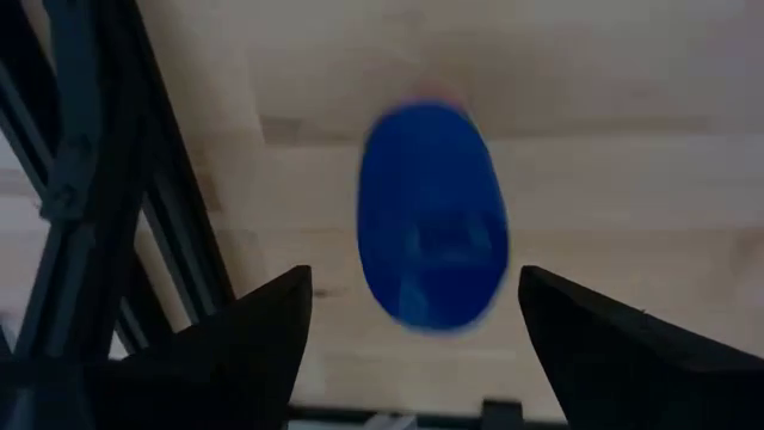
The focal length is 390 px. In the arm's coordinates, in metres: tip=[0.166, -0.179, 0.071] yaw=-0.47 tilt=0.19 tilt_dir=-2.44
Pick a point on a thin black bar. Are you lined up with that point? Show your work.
Thin black bar: pixel (30, 124)
Spot straight below the gripper: (420, 275)
Gap right in the picture ≈ -0.180 m
Gap up in the picture ≈ 0.022 m
Picture right, in the arm's axes = (cos(yaw), sin(yaw)) = (cos(-0.47), sin(-0.47)) = (0.892, -0.453)
Picture up, in the arm's axes = (-sin(yaw), cos(yaw)) = (0.453, 0.892)
Move = gap right × picture right + gap up × picture up = -0.180 × (0.892, -0.453) + 0.022 × (0.453, 0.892) = (-0.151, 0.101) m
Target = tip + move = (0.166, -0.179) + (-0.151, 0.101) = (0.015, -0.078) m
Length of the move = √((-0.151)² + 0.101²) = 0.182 m
Lined up (within 0.02 m)? 0.182 ≥ 0.02, so no
